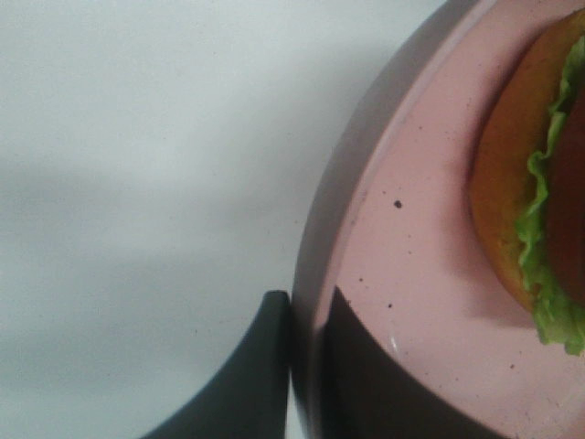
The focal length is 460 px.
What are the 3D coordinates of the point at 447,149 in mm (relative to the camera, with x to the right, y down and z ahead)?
(46, -16, 138)

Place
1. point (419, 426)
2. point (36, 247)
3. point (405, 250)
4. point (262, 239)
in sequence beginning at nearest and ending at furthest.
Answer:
point (419, 426) → point (405, 250) → point (36, 247) → point (262, 239)

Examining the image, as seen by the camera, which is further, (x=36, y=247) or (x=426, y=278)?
(x=36, y=247)

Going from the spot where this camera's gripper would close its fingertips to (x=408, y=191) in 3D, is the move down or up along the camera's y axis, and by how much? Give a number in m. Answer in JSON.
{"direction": "up", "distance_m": 0.035}

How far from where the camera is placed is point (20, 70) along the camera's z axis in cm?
15.5

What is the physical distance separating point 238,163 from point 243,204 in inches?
0.79

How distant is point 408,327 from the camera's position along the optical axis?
142mm

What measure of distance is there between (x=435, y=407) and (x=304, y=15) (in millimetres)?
176

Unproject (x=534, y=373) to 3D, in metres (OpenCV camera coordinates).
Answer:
(0.090, 0.063, 0.172)

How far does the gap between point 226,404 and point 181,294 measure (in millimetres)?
147

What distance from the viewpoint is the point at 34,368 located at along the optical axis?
18.4cm

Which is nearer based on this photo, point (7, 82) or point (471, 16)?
point (471, 16)

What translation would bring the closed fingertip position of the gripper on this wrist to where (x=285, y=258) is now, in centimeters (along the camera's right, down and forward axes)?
(-0.4, -0.3, 11.0)

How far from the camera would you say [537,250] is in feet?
0.462

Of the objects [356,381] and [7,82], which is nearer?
[356,381]

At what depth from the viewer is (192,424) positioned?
0.064m

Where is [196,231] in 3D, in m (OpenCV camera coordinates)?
(-0.043, 0.013, 0.204)

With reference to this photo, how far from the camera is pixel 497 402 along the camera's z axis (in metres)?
0.166

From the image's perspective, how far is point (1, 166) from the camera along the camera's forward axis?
16.2cm

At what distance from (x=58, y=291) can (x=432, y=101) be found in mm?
156

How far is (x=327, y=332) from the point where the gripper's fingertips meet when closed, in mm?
28

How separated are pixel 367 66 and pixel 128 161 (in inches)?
4.72

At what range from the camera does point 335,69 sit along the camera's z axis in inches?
8.36

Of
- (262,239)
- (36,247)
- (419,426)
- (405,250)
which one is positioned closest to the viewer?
(419,426)

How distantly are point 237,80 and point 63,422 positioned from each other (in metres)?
0.163

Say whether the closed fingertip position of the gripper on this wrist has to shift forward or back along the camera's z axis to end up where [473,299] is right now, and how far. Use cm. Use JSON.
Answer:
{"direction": "forward", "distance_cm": 3.6}

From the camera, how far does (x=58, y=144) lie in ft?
0.553
